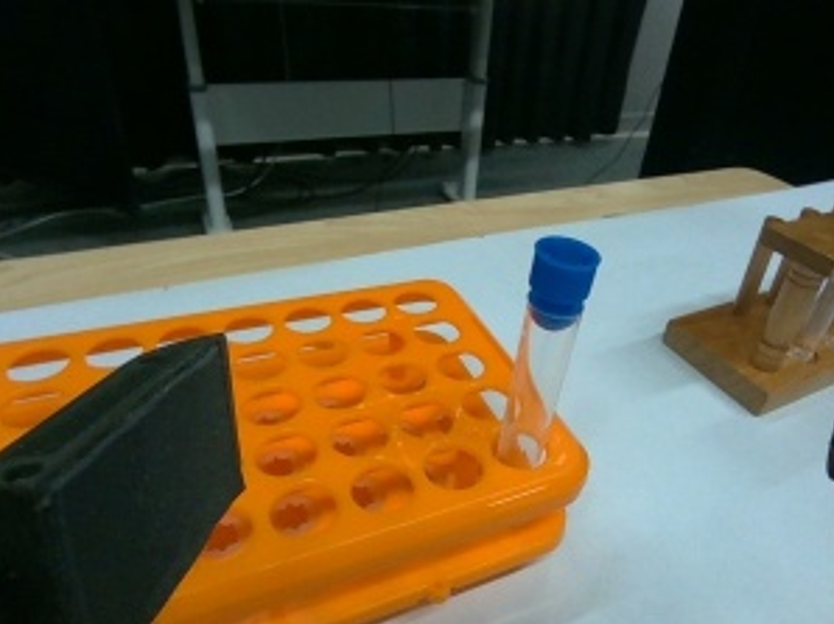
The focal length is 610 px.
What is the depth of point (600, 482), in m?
0.249
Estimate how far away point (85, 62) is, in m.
1.292
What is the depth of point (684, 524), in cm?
23.5
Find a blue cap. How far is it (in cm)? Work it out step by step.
Position in the image: (563, 258)
Edges: (543, 326), (572, 238)
Apparent size = sqrt((572 - 543)**2 + (326 - 238)**2) = 93 px
True size ~ 2.3 cm
Depth = focal length * true size / apparent size = 610 * 2.3 / 93 = 15.1 cm
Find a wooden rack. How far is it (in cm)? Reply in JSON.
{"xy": [734, 339], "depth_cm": 31.8}
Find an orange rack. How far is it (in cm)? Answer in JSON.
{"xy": [382, 516], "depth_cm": 16.7}
